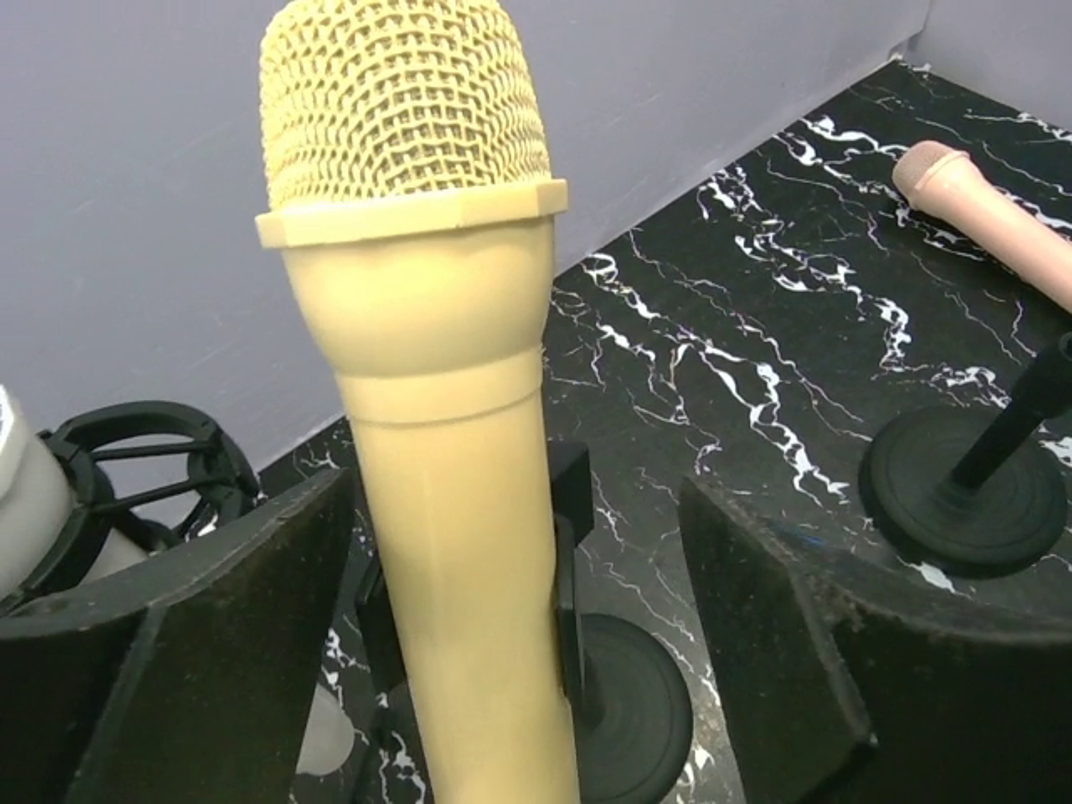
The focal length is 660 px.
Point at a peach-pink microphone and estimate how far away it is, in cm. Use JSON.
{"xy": [940, 180], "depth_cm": 48.8}
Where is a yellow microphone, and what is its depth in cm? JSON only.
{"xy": [414, 196], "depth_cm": 9.2}
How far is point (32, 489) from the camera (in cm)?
12.9
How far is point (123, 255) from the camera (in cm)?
35.7
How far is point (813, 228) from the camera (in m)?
0.536
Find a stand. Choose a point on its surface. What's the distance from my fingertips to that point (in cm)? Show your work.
Where the fingertips would meet: pixel (515, 487), depth ≈ 14.9 cm
Stand: pixel (968, 503), depth ≈ 38.3 cm
Forward = object depth − fingertip depth = 38.3 − 14.9 = 23.4 cm
Right of the fingertips ≈ 26.5 cm
Down from the fingertips ≈ 3.8 cm
Straight-line distance = √(forward² + right² + down²) = √(23.4² + 26.5² + 3.8²) = 35.6 cm
